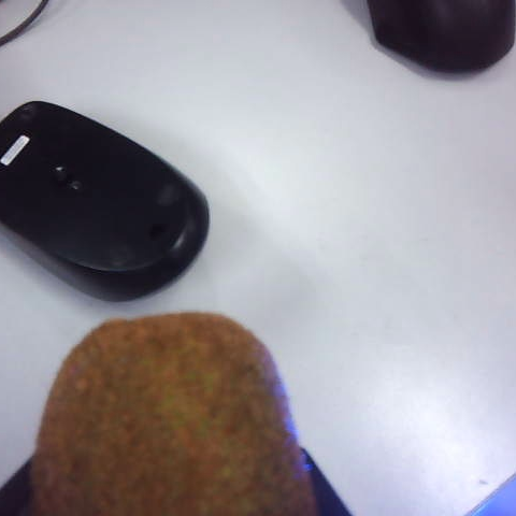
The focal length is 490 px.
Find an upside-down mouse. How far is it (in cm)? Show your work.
Position in the image: (85, 198)
Endpoints: (48, 255), (130, 141)
Apparent span = √((130 − 48)² + (255 − 141)²) = 140 px
Physical span ≈ 5.1 cm
Depth = focal length × physical span ÷ apparent span = 490 × 5.1 ÷ 140 = 17.9 cm
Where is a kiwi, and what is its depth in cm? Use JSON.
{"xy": [175, 420], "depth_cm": 7.3}
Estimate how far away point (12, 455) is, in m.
0.177
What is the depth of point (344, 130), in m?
0.224
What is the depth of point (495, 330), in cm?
18.5
